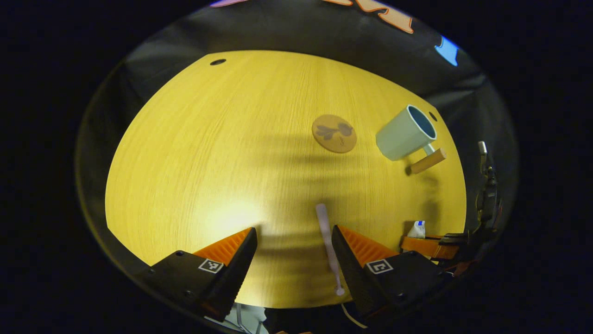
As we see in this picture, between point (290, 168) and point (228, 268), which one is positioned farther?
point (290, 168)

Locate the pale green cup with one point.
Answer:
(403, 134)

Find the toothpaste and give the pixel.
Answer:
(418, 228)

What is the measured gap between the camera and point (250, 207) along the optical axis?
0.575 ft

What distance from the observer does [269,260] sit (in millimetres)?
155

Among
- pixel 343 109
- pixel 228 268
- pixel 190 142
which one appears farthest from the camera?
pixel 343 109

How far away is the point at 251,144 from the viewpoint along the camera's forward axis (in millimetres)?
206

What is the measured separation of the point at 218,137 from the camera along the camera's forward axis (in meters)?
0.202

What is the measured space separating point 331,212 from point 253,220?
4.05 inches

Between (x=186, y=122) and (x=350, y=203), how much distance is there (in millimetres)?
317

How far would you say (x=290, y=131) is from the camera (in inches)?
8.91

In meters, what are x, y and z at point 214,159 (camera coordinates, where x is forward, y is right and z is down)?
(0.189, -0.117, -0.017)

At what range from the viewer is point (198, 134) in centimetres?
19.6

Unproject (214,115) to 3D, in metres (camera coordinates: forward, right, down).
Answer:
(0.213, -0.143, -0.109)

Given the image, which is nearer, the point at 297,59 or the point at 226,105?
the point at 226,105

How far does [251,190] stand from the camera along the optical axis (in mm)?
183

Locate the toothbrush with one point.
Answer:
[328, 243]

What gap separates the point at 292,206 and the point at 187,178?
156 mm

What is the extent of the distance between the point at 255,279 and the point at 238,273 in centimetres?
10.5

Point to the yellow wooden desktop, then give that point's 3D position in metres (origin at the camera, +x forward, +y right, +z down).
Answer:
(222, 153), at (0.194, -0.107, -0.028)

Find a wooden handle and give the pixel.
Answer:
[427, 161]

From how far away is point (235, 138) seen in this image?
0.675ft

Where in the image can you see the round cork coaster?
[333, 133]
